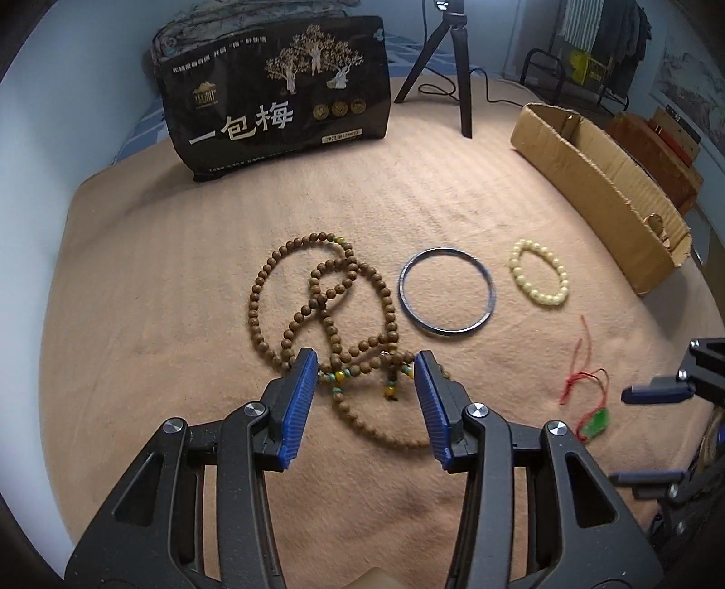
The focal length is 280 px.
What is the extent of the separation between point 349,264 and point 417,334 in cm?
6.8

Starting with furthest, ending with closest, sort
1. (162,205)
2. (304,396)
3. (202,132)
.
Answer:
(162,205) → (202,132) → (304,396)

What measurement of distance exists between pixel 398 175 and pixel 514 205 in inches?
4.63

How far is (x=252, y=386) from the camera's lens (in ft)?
0.501

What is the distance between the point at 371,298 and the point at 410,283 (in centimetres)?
3.0

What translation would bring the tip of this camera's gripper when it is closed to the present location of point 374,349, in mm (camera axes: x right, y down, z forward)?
(7, 3, 35)

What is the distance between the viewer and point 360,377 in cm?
15.8

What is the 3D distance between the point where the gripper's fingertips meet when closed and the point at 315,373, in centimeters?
2.6

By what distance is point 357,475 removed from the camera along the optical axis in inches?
5.06

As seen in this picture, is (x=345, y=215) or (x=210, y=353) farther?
(x=345, y=215)

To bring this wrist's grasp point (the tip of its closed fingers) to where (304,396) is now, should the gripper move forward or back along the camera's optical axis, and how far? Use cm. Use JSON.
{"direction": "back", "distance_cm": 3.8}

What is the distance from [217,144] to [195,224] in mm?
88

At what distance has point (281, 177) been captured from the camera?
0.252m

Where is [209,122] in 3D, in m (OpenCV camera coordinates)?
(-0.153, -0.162, 0.211)

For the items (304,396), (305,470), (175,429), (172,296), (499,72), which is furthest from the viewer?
(499,72)

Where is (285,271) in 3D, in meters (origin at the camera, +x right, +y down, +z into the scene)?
(-0.056, -0.010, 0.196)

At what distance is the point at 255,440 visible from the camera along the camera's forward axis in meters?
0.067

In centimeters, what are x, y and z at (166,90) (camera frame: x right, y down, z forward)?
(-19.1, -18.8, 16.7)

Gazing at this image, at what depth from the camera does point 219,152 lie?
0.238 metres

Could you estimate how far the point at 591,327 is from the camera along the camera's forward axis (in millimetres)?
170

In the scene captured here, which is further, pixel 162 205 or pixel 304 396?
pixel 162 205

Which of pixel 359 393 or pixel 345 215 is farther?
pixel 345 215

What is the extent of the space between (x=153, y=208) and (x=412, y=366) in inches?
11.99

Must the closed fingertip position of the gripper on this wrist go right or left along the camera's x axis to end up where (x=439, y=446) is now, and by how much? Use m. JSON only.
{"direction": "right", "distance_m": 0.023}

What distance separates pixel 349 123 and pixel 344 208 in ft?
0.372

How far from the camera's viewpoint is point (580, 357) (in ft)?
0.517

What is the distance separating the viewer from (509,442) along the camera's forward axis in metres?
0.060
